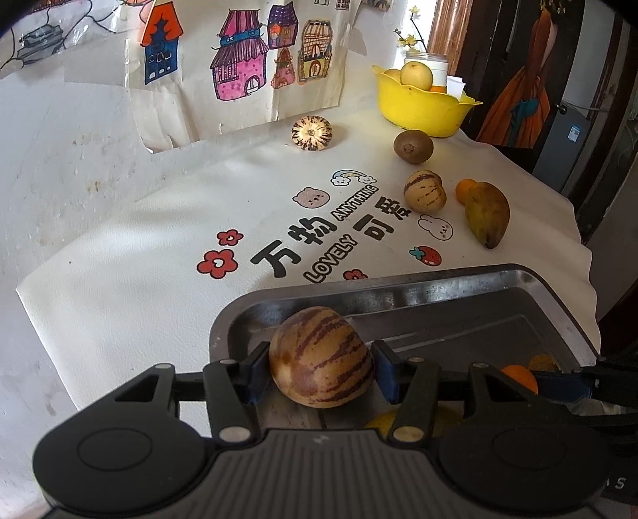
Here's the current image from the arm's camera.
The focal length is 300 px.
With y measured upward from the image's bottom edge, which of the striped pepino melon or the kiwi comes first when sorting by y ascending?
=> the striped pepino melon
If you pan a magnifier downward starting at the photo's top edge, which of the kiwi or the striped pepino melon does it pass over first?
=> the kiwi
Picture this frame reflected across its vertical center line. On which side of the mango, right or left, does the striped pepino melon land?
=> right
To slide the mango to the nearest side edge of the photo, which way should it move, left or right?
=> right
